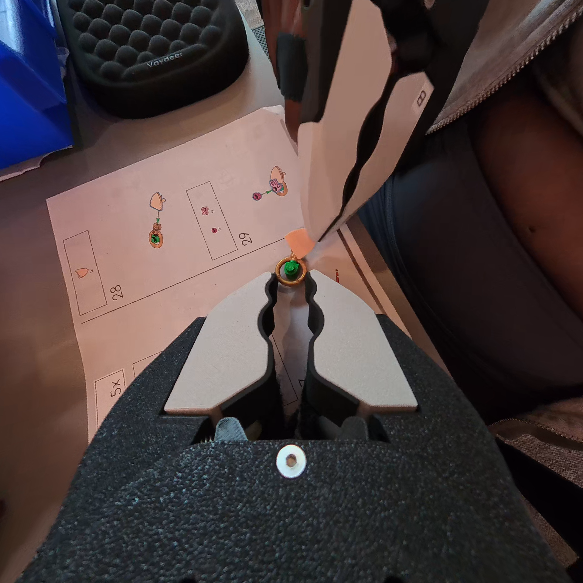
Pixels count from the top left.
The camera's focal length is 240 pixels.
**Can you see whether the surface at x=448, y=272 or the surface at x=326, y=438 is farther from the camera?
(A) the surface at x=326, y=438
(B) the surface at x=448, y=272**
B

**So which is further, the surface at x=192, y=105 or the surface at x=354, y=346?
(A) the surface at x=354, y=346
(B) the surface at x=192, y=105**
B

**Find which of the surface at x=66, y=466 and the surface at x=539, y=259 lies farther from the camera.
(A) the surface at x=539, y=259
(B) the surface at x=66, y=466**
A

